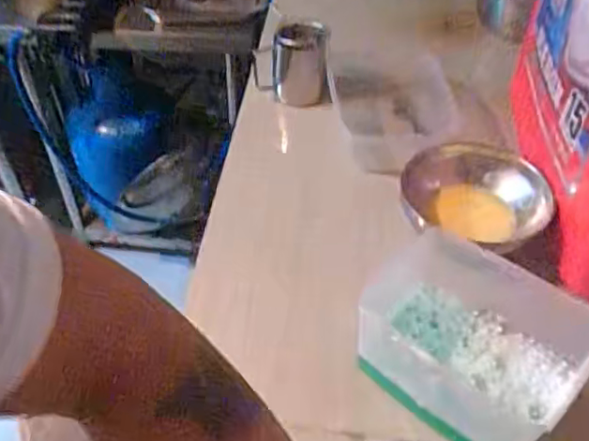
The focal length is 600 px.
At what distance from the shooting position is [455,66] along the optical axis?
1038mm

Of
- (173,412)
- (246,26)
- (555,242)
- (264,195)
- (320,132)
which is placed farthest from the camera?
(246,26)

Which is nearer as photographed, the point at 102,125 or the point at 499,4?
the point at 499,4

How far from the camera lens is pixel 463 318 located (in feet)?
1.89

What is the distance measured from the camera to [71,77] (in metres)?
1.37

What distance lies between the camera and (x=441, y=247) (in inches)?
21.97

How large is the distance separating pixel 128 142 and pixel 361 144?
879 mm

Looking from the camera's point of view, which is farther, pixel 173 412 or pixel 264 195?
pixel 264 195

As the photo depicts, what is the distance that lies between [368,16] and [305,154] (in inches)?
19.70

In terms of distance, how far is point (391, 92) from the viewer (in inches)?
35.29

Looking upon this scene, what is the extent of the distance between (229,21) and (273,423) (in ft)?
3.30

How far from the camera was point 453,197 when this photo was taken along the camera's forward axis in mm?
699

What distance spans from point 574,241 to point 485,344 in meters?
0.15

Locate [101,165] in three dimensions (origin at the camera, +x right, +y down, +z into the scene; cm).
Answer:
(-50.4, -14.4, 152.2)

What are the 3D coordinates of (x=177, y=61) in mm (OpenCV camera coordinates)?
(-251, -341, 1252)

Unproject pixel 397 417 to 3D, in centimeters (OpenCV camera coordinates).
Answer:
(8.5, 16.6, 52.8)

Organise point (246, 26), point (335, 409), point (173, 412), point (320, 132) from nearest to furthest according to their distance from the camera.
point (173, 412) → point (335, 409) → point (320, 132) → point (246, 26)

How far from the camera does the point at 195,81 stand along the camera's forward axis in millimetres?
1300

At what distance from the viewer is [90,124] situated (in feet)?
4.77

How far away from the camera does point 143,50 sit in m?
1.25

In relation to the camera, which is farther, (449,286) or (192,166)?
(192,166)

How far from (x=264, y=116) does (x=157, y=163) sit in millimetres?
645
